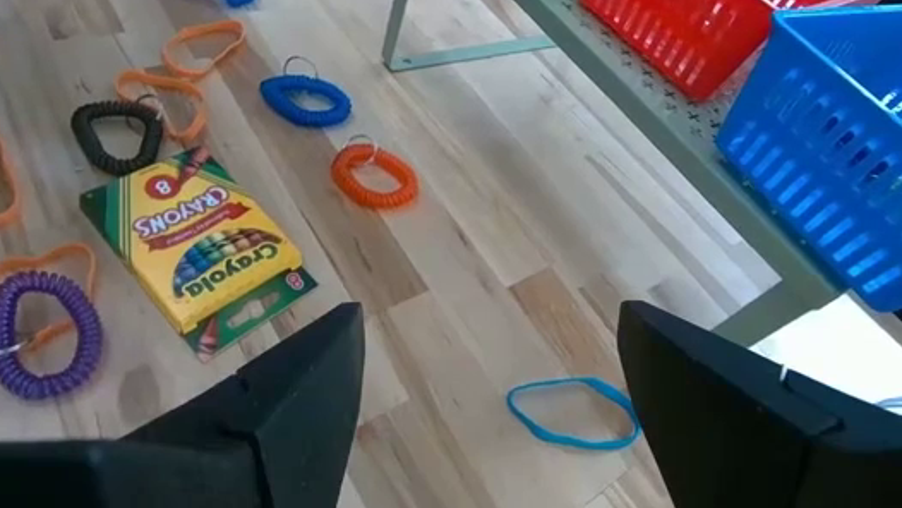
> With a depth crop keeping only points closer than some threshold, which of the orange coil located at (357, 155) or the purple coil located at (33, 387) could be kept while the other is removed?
the purple coil
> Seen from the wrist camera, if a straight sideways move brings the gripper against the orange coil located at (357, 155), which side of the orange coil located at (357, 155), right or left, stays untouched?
left
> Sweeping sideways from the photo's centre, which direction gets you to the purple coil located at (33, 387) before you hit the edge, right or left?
left
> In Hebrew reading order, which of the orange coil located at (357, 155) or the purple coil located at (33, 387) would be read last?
the purple coil
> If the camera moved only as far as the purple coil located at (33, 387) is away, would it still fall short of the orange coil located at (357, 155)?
yes
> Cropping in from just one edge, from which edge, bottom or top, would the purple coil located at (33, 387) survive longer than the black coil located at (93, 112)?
top
